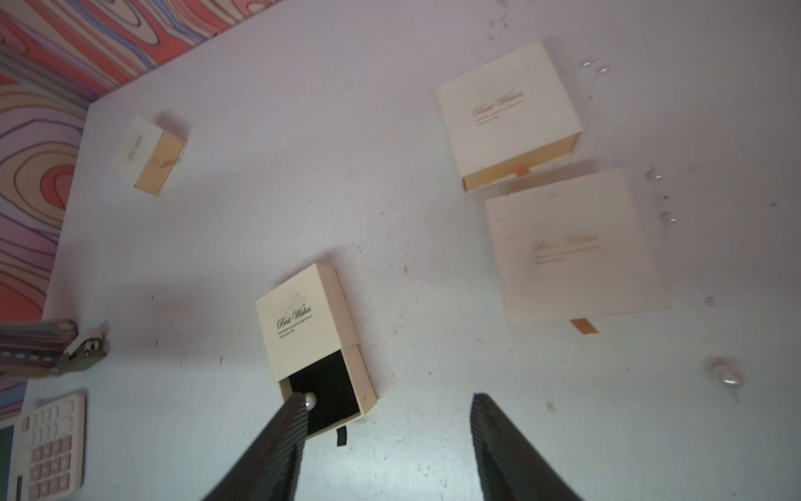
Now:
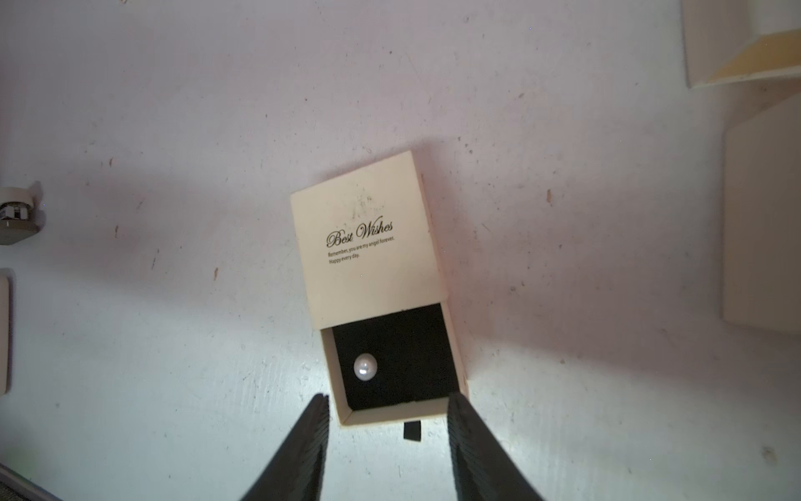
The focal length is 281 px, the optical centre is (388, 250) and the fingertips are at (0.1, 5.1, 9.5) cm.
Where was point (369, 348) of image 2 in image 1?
[310, 388]
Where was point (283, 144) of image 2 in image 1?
[255, 266]
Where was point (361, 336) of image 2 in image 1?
[305, 381]
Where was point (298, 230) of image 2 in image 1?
[261, 321]
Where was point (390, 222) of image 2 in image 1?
[309, 306]
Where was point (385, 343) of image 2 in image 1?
[318, 382]
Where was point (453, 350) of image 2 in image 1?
[353, 379]
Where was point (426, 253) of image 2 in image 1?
[329, 321]
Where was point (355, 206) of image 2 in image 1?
[290, 300]
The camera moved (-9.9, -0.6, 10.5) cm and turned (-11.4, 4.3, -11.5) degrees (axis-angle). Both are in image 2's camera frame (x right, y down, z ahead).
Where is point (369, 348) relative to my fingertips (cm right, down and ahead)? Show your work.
In image 1: (310, 388)
Lens distortion: small
Without the rotation = (310, 388) rotated by (11.4, -4.3, 11.5) degrees = (273, 308)
Shift in x = 273 - 369 = -96 px
Pixels from centre = 273 - 388 = -115 px
Depth = (focal length * move right - pixels from centre * move ahead) / shift = (281 * (-9.9) - (-115) * 10.5) / (-96) = (-2781.9 - (-1207.5)) / (-96) = -1574.4 / (-96) = 16.4 cm
Right of the camera: about -1.1 cm
Down from the camera: about 5.4 cm
From the fingertips = (right, down, depth) - fingertips = (-1.1, 5.4, 16.4) - (0.1, 5.1, 9.5) = (-1.2, 0.3, 6.9) cm
Between the fingers? no
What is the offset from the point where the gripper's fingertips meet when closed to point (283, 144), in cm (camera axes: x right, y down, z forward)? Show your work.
In image 1: (255, 266)
Lens distortion: small
Without the rotation = (255, 266) rotated by (11.4, -4.3, 11.5) degrees = (231, 179)
Shift in x = 231 - 283 = -52 px
Pixels from centre = 231 - 388 = -157 px
Depth = (focal length * move right - pixels from centre * move ahead) / shift = (281 * (-9.9) - (-157) * 10.5) / (-52) = (-2781.9 - (-1648.5)) / (-52) = -1133.4 / (-52) = 21.8 cm
Right of the camera: about -8.1 cm
Down from the camera: about -7.6 cm
From the fingertips = (right, down, depth) - fingertips = (-8.1, -7.6, 21.8) - (0.1, 5.1, 9.5) = (-8.2, -12.7, 12.3) cm
Between the fingers? no
